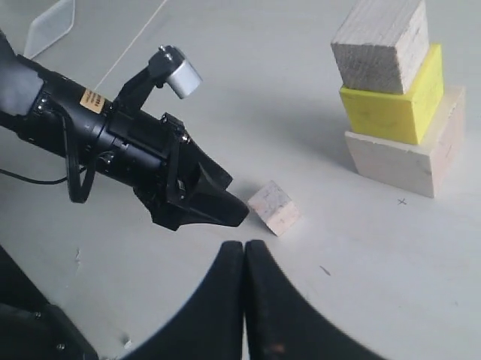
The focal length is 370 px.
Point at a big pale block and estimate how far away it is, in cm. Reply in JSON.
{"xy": [411, 168], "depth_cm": 34.7}
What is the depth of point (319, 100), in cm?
51.2
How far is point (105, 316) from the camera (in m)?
0.484
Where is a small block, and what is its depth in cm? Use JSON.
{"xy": [271, 202], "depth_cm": 41.0}
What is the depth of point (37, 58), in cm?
106.6
